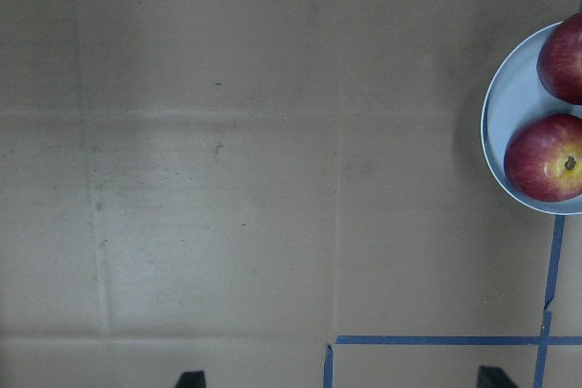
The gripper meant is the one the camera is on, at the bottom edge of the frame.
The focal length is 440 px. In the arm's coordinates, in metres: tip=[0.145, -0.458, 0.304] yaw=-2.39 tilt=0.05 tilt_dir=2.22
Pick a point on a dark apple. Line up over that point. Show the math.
Dark apple: at (550, 162)
Where the gripper would land: (320, 234)
Offset right in the picture ≈ 0.199 m
Offset up in the picture ≈ 0.073 m
Picture right, in the arm's axes = (cos(yaw), sin(yaw)) = (cos(-2.39), sin(-2.39)) = (-0.731, -0.683)
Picture up, in the arm's axes = (-sin(yaw), cos(yaw)) = (0.683, -0.731)
Move = offset right × picture right + offset up × picture up = 0.199 × (-0.731, -0.683) + 0.073 × (0.683, -0.731) = (-0.096, -0.189) m
Target = tip + move = (0.145, -0.458) + (-0.096, -0.189) = (0.049, -0.647) m
Length of the move = √((-0.096)² + (-0.189)²) = 0.212 m
Lined up before moving (within 0.02 m)? 0.212 ≥ 0.02, so no
